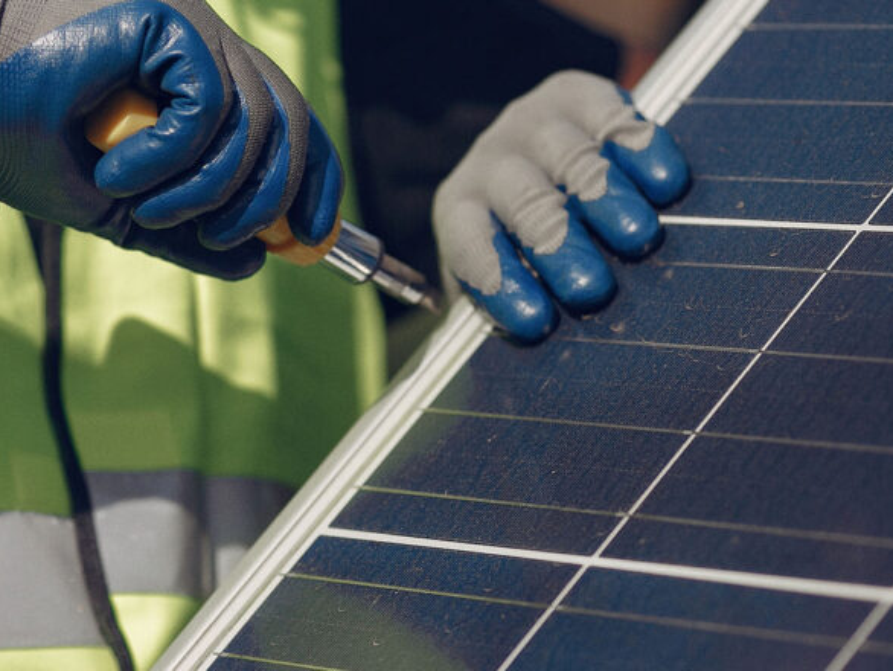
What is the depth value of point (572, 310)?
Point (572, 310) is at a depth of 22.8 inches.
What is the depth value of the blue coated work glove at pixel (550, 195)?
The blue coated work glove at pixel (550, 195) is at a depth of 24.3 inches.
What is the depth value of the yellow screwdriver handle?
The yellow screwdriver handle is at a depth of 21.9 inches.
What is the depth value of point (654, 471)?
Point (654, 471) is at a depth of 19.8 inches.
